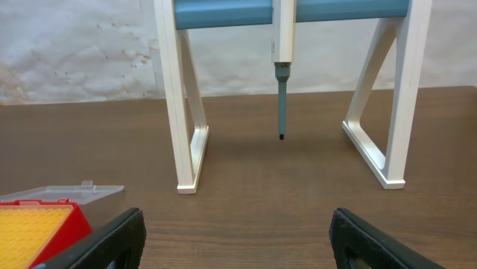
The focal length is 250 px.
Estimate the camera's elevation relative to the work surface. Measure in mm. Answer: It's 252 mm up.
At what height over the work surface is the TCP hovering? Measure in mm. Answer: The tips are 173 mm up.
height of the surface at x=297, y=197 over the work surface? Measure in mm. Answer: Its height is 0 mm.
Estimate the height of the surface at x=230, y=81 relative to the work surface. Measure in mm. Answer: Its height is 36 mm.
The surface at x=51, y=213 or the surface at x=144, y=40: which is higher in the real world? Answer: It's the surface at x=144, y=40.
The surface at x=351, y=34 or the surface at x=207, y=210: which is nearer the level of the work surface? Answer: It's the surface at x=207, y=210.
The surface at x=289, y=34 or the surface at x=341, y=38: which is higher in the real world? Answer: It's the surface at x=289, y=34.
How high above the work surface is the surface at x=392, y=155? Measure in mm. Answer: It's 47 mm up.
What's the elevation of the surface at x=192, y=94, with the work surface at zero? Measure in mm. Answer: It's 94 mm up.
